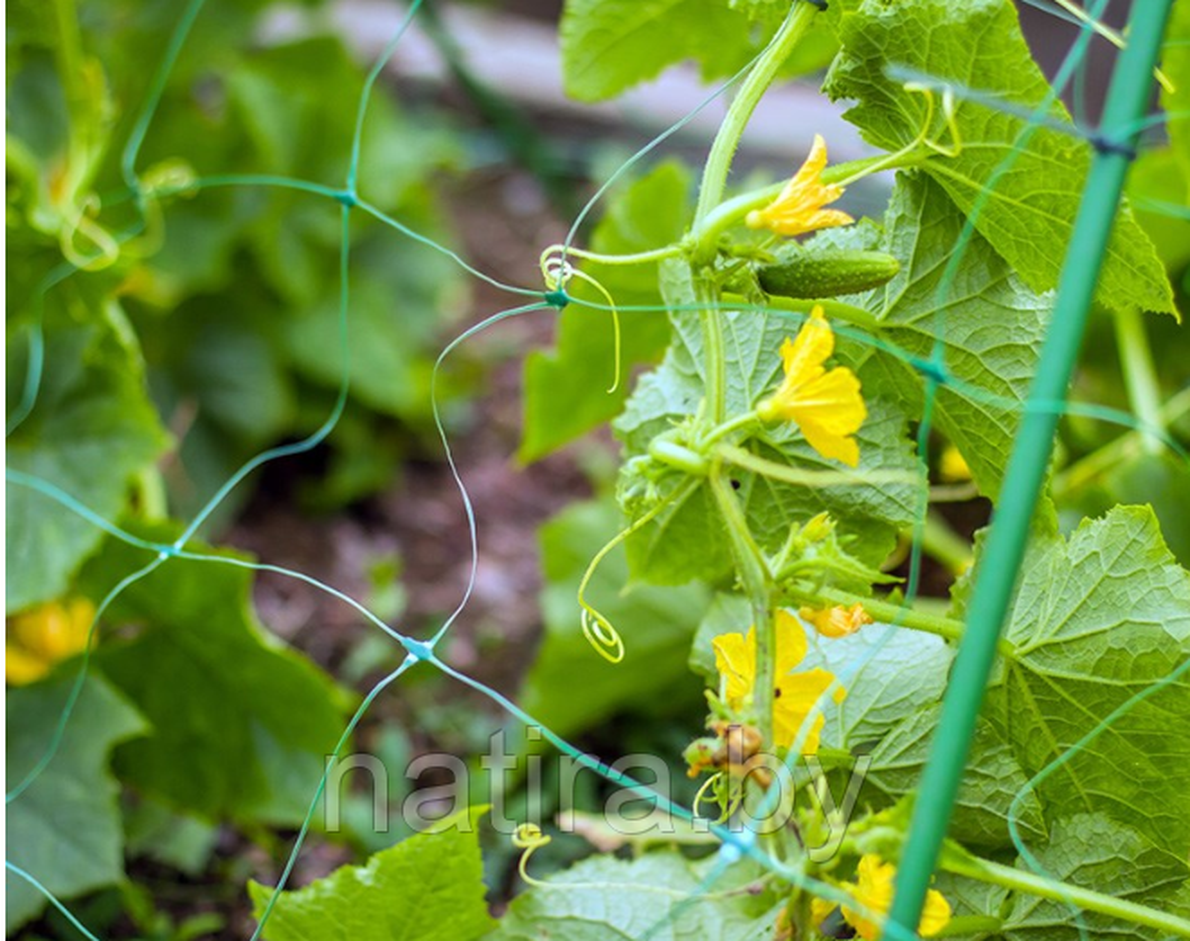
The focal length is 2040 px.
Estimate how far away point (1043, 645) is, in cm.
70.9
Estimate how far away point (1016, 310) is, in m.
0.712
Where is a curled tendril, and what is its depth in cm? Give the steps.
Location: (558, 283)
Edges: (549, 247), (618, 387)
Span in pixels = √((618 - 549)² + (387 - 247)²) = 156 px
Actual span ≈ 5.4 cm
Depth = focal length · actual span / span in pixels = 2040 · 5.4 / 156 = 70.6 cm
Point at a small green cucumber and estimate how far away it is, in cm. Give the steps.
Location: (827, 274)
Edges: (760, 279), (899, 267)
Span in pixels = √((899 - 760)² + (279 - 267)²) = 140 px
Actual span ≈ 4.6 cm
Depth = focal length · actual span / span in pixels = 2040 · 4.6 / 140 = 67.0 cm
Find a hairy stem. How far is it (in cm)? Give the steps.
Location: (757, 598)
Edges: (717, 468), (771, 742)
Span in pixels = √((771 - 717)² + (742 - 468)²) = 279 px
Actual span ≈ 8.7 cm
Depth = focal length · actual span / span in pixels = 2040 · 8.7 / 279 = 63.6 cm
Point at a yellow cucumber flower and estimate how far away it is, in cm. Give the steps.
Location: (818, 393)
Edges: (800, 330), (848, 466)
Span in pixels = √((848 - 800)² + (466 - 330)²) = 144 px
Actual span ≈ 4.5 cm
Depth = focal length · actual span / span in pixels = 2040 · 4.5 / 144 = 63.8 cm
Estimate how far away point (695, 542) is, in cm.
78.0
